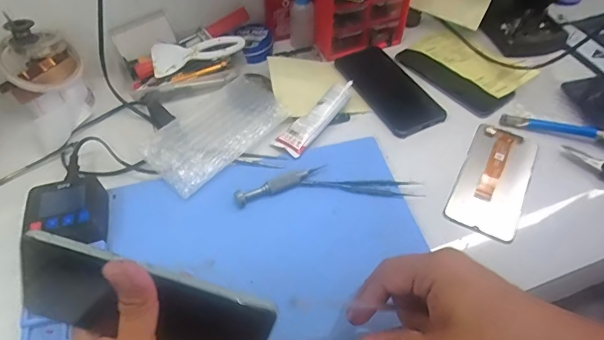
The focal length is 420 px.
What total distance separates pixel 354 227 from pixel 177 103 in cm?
27.9

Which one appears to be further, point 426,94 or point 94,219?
point 426,94

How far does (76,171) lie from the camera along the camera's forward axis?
18.65 inches

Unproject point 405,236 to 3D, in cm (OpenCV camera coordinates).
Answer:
(10.7, 6.9, 44.4)

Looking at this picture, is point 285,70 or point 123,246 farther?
point 285,70

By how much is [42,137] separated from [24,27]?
12.6 centimetres

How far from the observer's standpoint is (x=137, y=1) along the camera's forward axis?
56.9 centimetres

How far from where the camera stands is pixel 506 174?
49.7cm

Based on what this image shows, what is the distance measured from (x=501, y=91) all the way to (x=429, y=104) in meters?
0.100

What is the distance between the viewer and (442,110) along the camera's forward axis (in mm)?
558

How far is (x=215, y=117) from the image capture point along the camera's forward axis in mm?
515

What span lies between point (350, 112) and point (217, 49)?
0.694 feet

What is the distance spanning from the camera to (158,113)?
0.526 m

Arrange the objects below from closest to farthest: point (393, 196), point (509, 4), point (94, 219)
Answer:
1. point (94, 219)
2. point (393, 196)
3. point (509, 4)

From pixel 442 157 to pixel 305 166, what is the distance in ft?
0.591

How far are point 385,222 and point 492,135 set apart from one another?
0.639 ft

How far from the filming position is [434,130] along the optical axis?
533 mm

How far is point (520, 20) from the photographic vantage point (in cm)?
65.0

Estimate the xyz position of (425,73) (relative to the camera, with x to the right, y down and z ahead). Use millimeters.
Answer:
(174, -136, 599)

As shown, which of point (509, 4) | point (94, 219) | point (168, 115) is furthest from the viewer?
point (509, 4)

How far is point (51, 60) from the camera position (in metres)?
0.521

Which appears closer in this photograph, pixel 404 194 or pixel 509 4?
pixel 404 194

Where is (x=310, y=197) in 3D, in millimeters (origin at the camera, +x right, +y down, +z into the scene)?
(9, 30, 460)
